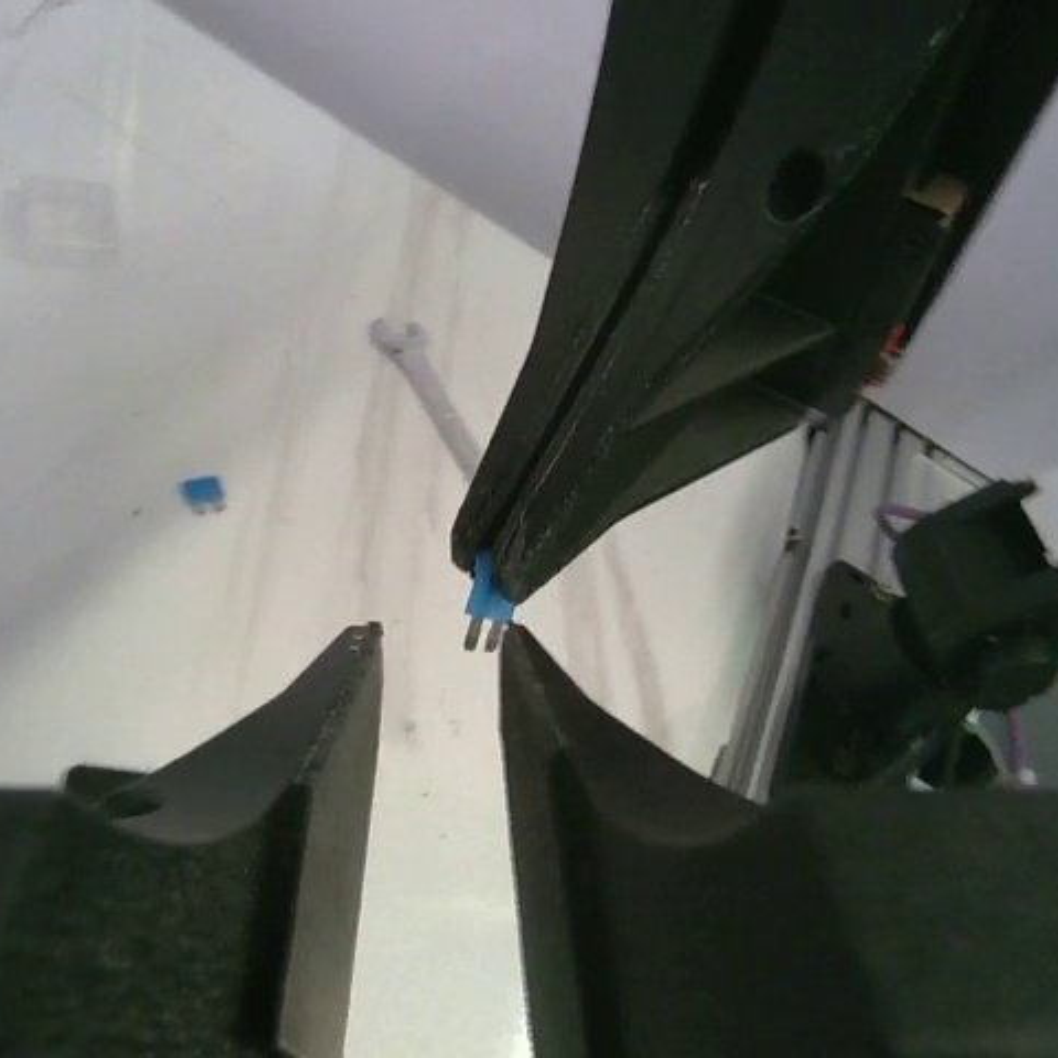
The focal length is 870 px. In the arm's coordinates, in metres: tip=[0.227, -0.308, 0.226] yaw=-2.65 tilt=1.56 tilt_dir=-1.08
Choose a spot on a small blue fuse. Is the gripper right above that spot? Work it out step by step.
Small blue fuse: at (488, 596)
Where the gripper would land: (205, 940)
Error right in the picture ≈ 0.016 m
Error up in the picture ≈ 0.012 m
Picture right, in the arm's axes = (cos(yaw), sin(yaw)) = (cos(-2.65), sin(-2.65)) = (-0.882, -0.472)
Picture up, in the arm's axes = (-sin(yaw), cos(yaw)) = (0.472, -0.882)
Move = error right × picture right + error up × picture up = 0.016 × (-0.882, -0.472) + 0.012 × (0.472, -0.882) = (-0.008, -0.018) m
Goal = tip + move = (0.227, -0.308) + (-0.008, -0.018) = (0.219, -0.326) m
Distance to move = √((-0.008)² + (-0.018)²) = 0.01970 m
Lined up (within 0.02 m)? 0.01970 < 0.02, so yes
